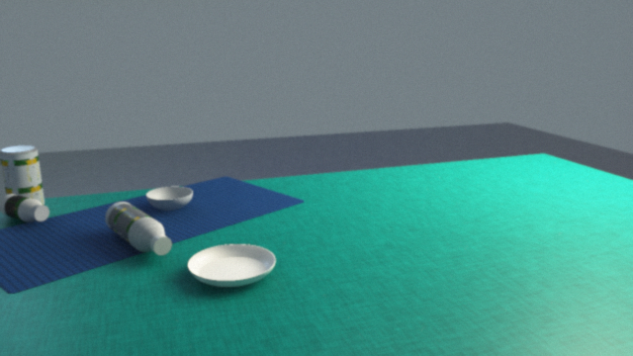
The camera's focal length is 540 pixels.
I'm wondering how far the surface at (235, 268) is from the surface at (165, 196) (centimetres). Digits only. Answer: 38.3
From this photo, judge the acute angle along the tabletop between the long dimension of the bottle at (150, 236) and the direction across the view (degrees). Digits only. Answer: 50
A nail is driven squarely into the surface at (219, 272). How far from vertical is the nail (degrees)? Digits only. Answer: 0
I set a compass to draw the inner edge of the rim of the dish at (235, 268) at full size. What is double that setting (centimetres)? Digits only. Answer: 12.7
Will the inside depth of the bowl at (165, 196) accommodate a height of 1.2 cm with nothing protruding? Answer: yes
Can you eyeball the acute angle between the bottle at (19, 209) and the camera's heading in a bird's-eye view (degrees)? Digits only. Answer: 61
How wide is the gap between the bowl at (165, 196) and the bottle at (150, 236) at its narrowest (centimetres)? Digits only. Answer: 7.5
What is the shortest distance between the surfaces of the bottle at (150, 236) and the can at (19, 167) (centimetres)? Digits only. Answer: 23.0
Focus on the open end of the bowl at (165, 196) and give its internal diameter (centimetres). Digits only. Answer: 8.9
